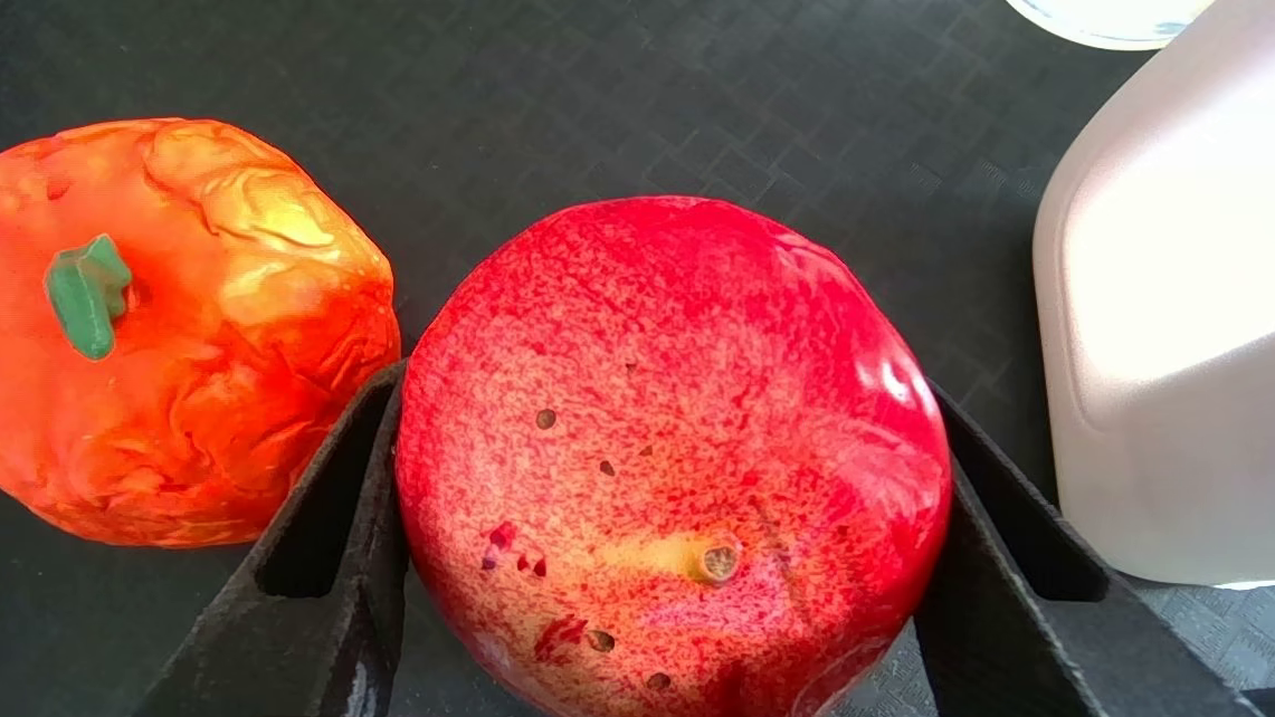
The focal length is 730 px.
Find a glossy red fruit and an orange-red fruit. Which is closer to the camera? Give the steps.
Glossy red fruit: at (672, 469), depth ≈ 7.3 cm
Orange-red fruit: at (146, 336), depth ≈ 10.4 cm
Compare the depths: 7.3 < 10.4
Closer to the camera: glossy red fruit
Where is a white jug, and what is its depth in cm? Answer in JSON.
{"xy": [1181, 336], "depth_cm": 12.6}
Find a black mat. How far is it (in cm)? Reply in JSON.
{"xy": [542, 111], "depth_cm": 17.3}
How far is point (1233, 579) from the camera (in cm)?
12.3
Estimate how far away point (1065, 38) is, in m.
0.170
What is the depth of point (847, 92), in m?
0.170
